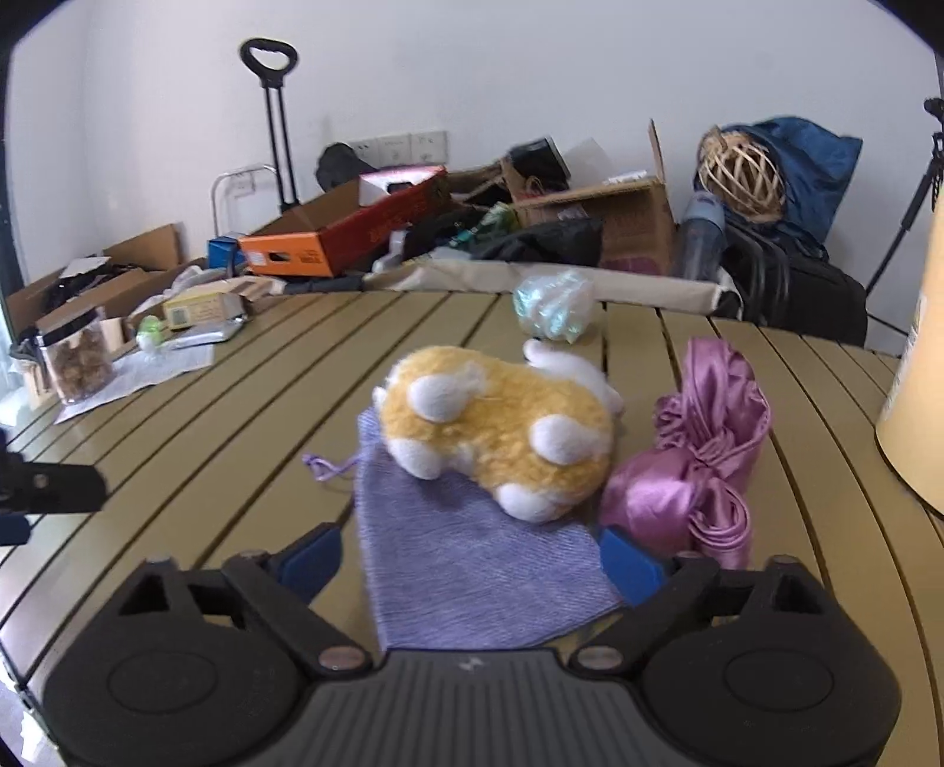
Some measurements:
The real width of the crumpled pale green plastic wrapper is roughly 67 mm.
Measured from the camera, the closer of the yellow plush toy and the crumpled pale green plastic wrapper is the yellow plush toy.
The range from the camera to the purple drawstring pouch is 173 mm.
